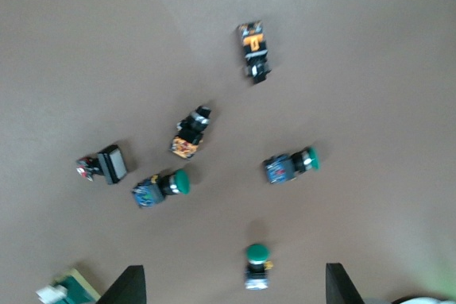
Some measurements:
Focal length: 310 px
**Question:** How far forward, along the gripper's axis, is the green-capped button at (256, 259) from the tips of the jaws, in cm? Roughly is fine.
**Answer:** 33

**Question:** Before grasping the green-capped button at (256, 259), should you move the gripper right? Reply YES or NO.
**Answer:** YES

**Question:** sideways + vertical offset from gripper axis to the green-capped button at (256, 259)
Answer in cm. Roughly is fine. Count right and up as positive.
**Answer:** [1, -15]

